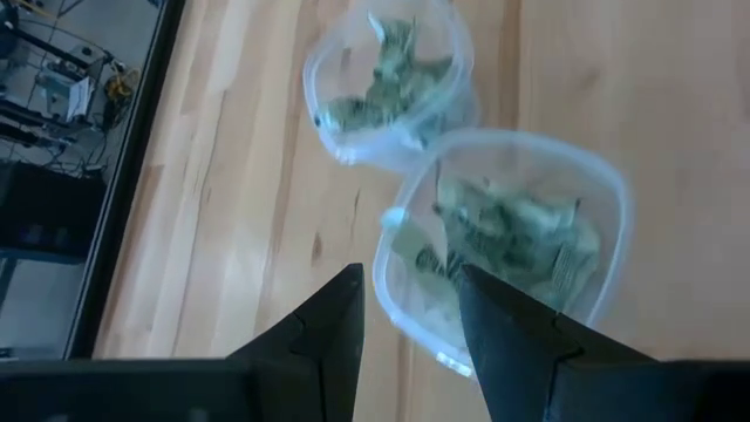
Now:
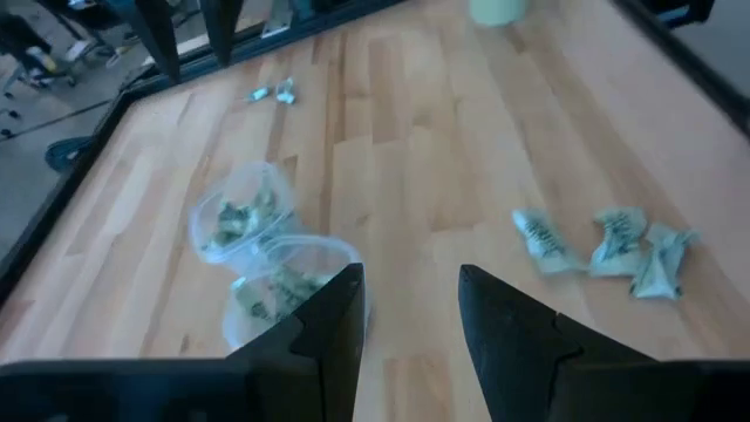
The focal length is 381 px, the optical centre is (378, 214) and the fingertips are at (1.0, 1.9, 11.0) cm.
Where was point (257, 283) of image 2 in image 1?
[419, 204]
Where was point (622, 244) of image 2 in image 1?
out of view
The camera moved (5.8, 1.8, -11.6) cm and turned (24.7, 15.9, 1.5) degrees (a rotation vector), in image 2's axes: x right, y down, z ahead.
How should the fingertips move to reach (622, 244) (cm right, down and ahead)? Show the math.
Match in image 1: out of view, so can't triangulate
Depth by eye ~ 24.0 cm
Right of the camera ~ 15.6 cm
Down from the camera ~ 1.9 cm
Offset = (right, down, depth) - fingertips = (15.6, 1.9, 24.0) - (1.0, 1.9, 11.0) = (14.6, 0.0, 13.0) cm
Between the fingers? no
